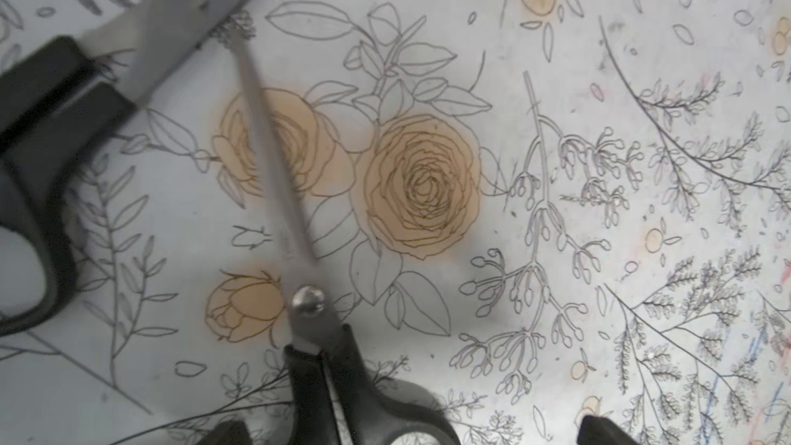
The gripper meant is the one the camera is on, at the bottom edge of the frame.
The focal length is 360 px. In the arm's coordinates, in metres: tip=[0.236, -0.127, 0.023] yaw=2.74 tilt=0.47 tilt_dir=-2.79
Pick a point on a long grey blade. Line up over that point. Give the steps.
Long grey blade: pixel (162, 28)
Where the gripper would land: (393, 406)
Offset right in the image ≈ -0.050 m
Offset up in the image ≈ 0.093 m
Image right, in the arm's axes = (cos(yaw), sin(yaw)) = (cos(2.74), sin(2.74)) = (-0.920, 0.391)
Image up, in the arm's axes = (-sin(yaw), cos(yaw)) = (-0.391, -0.920)
Move = offset right × image right + offset up × image up = -0.050 × (-0.920, 0.391) + 0.093 × (-0.391, -0.920) = (0.010, -0.105) m
New position = tip + move = (0.236, -0.127) + (0.010, -0.105) = (0.246, -0.232) m
Distance to move = √(0.010² + (-0.105)²) = 0.105 m
Already lined up (within 0.02 m)? 0.105 ≥ 0.02, so no
